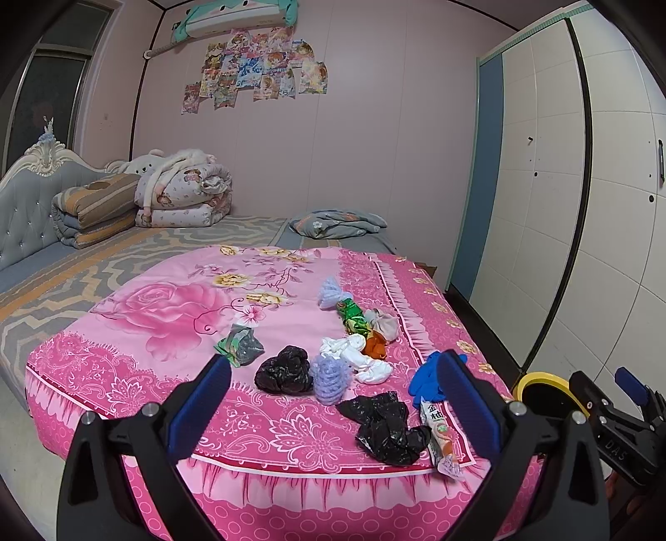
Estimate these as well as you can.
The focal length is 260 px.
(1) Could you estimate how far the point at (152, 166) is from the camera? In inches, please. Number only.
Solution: 57.3
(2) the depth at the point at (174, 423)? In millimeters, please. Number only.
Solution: 60
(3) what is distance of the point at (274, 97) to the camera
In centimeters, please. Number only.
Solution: 149.8
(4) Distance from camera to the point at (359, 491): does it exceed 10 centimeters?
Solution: yes
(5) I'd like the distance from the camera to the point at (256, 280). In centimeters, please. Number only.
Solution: 66.7
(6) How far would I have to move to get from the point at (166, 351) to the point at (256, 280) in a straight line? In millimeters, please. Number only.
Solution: 342
